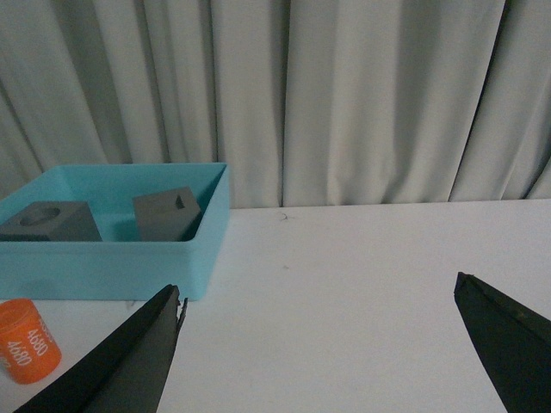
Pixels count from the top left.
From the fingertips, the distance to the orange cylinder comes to thirty-seven centimetres.
